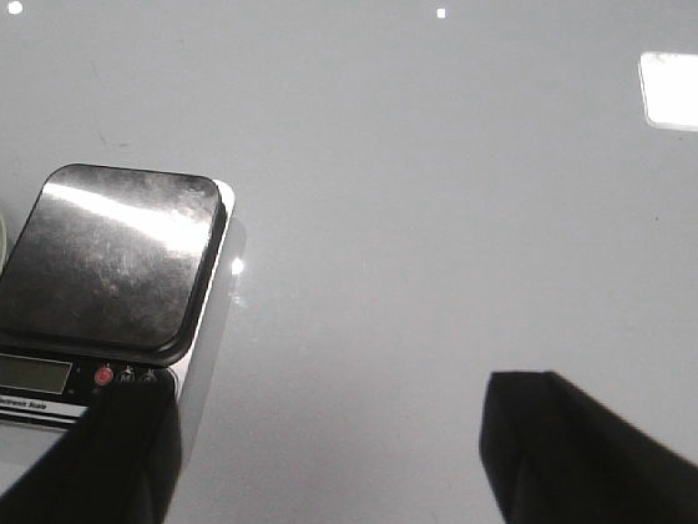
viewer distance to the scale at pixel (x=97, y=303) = 41.2 cm
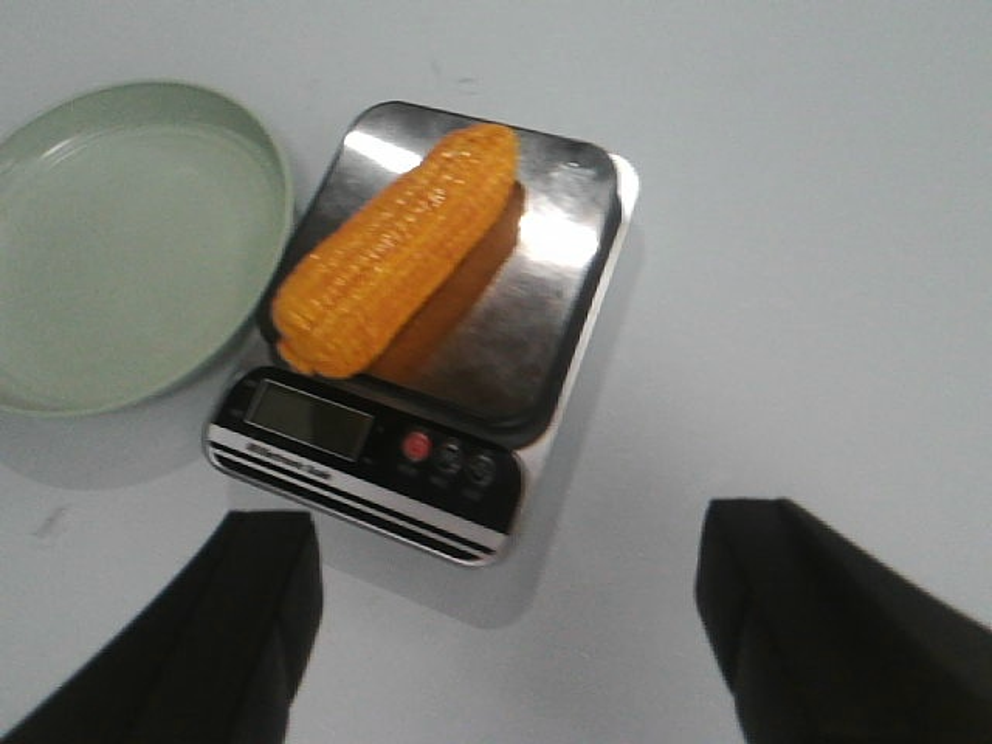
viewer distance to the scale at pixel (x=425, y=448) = 32.0 cm
